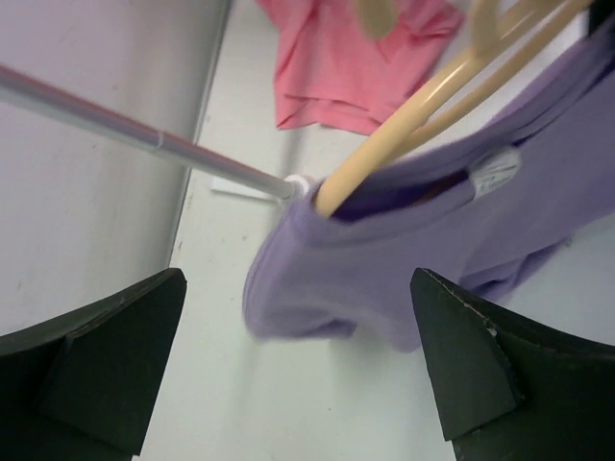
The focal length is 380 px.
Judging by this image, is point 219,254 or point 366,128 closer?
point 366,128

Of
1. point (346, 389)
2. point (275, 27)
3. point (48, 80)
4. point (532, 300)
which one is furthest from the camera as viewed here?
point (275, 27)

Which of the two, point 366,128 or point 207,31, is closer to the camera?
point 366,128

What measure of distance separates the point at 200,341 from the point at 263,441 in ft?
0.62

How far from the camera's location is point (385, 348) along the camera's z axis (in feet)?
1.51

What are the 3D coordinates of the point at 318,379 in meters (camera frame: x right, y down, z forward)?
(0.011, 0.194, 0.504)

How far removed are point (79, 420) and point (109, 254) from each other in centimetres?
63.2

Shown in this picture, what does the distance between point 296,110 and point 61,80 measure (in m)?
0.34

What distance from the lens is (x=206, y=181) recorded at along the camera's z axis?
2.142ft

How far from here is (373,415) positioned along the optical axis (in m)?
0.46

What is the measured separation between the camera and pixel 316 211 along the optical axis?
0.18 meters

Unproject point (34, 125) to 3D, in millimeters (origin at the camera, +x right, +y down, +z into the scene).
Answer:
(-388, -155, 521)

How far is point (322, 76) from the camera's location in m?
0.54

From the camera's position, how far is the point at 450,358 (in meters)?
0.11

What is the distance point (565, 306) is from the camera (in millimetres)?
370

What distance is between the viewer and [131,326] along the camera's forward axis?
108 mm

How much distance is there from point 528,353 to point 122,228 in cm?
69.2
